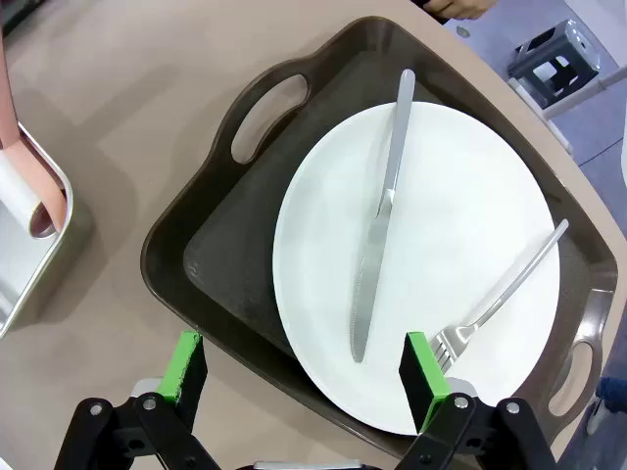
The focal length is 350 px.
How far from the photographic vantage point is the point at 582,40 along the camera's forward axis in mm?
1087

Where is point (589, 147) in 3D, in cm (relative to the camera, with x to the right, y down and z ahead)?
(147.8, -50.8, 146.2)

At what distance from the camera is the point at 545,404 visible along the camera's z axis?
10.99 inches

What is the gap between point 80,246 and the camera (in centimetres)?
21.7

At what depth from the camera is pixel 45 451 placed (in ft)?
0.620

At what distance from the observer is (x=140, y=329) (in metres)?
0.222

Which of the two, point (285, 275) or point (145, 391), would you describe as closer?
point (145, 391)

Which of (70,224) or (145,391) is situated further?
(70,224)

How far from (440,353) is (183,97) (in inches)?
11.11

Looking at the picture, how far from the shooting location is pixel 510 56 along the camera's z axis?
4.597ft

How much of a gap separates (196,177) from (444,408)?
0.200 m

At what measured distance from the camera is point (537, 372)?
0.281 metres

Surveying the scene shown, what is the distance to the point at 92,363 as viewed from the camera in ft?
0.692

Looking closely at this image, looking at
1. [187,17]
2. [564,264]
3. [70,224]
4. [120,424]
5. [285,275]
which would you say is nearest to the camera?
[120,424]

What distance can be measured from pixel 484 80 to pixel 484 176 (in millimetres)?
115

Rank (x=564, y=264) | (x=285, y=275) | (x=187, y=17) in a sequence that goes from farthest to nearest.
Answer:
(x=564, y=264), (x=187, y=17), (x=285, y=275)

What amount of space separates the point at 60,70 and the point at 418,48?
1.042 feet

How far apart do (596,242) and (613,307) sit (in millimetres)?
98

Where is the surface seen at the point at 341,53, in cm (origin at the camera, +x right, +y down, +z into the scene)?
(2.3, -15.8, 27.1)

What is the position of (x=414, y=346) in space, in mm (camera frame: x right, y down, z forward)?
(38, 40, 129)

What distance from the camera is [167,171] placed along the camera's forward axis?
0.782 feet

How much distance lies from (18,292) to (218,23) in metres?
0.274

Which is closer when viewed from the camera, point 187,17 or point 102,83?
point 102,83
